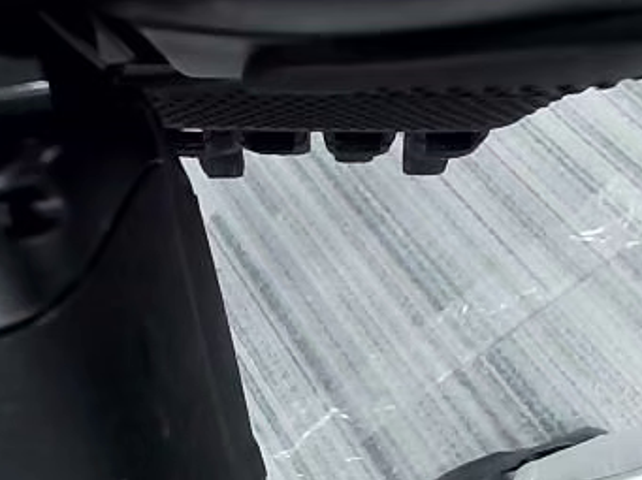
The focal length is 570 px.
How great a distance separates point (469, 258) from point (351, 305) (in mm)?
132

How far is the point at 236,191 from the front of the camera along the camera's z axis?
68.8 centimetres

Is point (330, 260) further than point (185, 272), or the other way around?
point (330, 260)

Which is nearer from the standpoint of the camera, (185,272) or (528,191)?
(185,272)

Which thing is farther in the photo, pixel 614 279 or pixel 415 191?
pixel 415 191

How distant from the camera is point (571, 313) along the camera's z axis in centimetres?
57.1

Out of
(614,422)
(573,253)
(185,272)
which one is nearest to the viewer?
(185,272)

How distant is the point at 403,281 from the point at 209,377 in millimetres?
548

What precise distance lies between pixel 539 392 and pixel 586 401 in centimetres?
4.0

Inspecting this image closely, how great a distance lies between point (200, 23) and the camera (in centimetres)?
5.5

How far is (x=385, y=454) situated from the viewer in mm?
556

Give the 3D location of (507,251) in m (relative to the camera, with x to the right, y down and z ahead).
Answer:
(0.190, 0.013, 0.604)

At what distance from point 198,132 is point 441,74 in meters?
0.040

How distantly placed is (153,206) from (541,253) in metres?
0.585

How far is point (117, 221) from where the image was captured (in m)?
0.055

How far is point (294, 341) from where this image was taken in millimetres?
611

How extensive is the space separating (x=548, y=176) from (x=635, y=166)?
0.080 meters

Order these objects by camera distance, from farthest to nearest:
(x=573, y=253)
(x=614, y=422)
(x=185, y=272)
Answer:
(x=573, y=253)
(x=614, y=422)
(x=185, y=272)

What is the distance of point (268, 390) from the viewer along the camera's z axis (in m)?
0.598

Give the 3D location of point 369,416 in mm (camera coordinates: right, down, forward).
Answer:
(49, 180, 571)

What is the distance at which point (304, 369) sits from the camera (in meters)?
0.600

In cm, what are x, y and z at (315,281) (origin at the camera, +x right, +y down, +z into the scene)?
(-0.7, 4.7, 63.0)

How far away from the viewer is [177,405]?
6.4 centimetres
